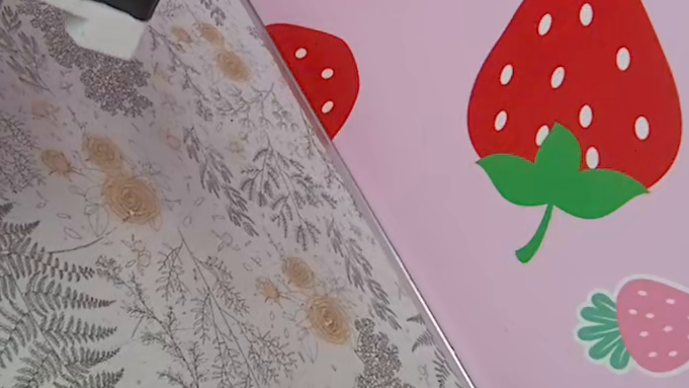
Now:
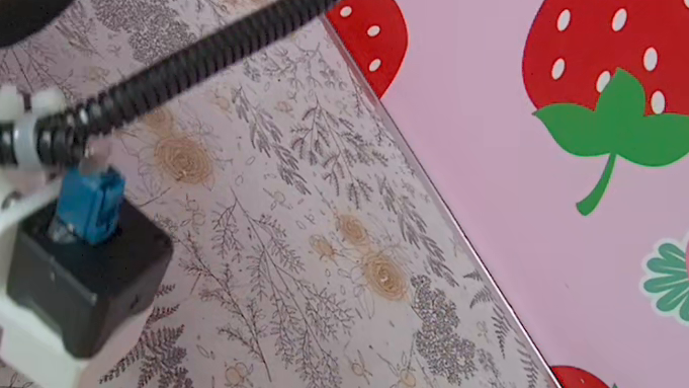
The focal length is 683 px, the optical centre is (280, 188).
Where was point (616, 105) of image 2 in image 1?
[554, 158]
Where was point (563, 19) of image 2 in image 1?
[505, 74]
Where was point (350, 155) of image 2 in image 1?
[299, 197]
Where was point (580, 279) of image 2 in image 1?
[518, 324]
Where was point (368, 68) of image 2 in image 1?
[321, 109]
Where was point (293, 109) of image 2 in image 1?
[245, 150]
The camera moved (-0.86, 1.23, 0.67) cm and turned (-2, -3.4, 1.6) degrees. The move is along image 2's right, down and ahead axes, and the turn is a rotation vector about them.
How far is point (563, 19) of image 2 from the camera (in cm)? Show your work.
Match in image 1: (505, 74)
Lens distortion: small, but non-square pixels can throw off triangulation
Depth by eye ≈ 55.4 cm
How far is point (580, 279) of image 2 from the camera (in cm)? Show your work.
Match in image 1: (518, 324)
Lens distortion: small, but non-square pixels can throw off triangulation
Depth by eye ≈ 55.7 cm
